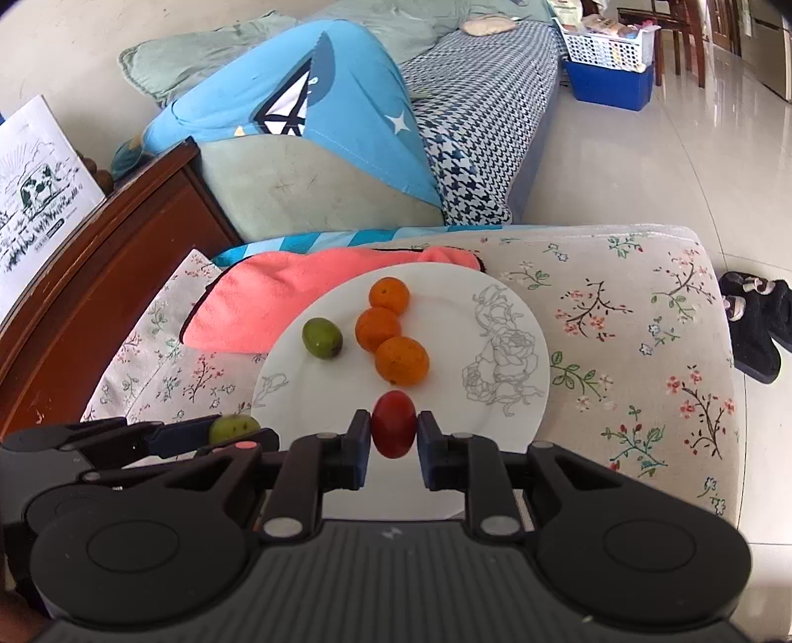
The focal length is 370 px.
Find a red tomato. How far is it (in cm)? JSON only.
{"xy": [394, 420], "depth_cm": 13.6}
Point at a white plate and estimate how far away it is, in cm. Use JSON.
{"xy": [482, 340], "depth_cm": 24.0}
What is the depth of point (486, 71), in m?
0.630
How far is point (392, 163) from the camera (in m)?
0.334
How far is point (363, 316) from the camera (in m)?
0.258
